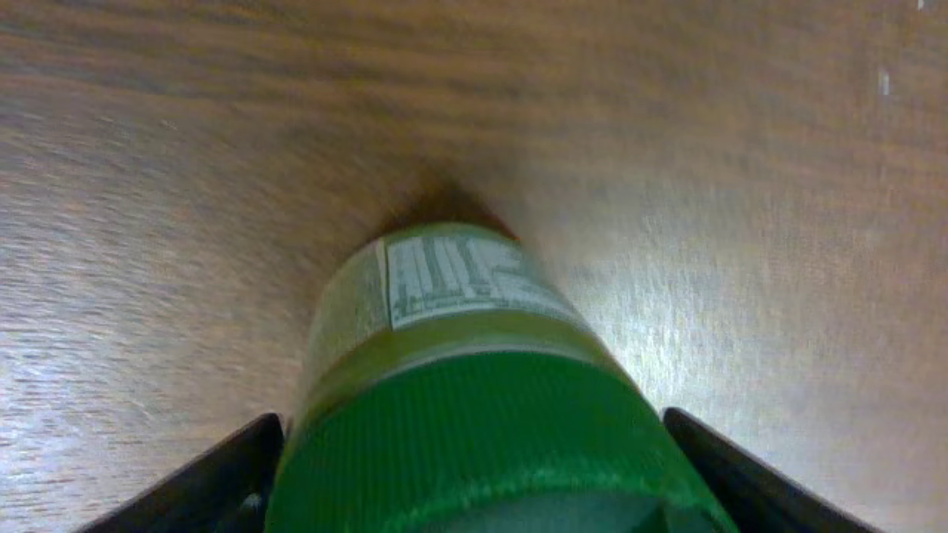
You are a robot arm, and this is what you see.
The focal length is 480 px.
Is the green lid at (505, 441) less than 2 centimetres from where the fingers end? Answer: No.
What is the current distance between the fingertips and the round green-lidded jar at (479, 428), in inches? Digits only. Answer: 1.6
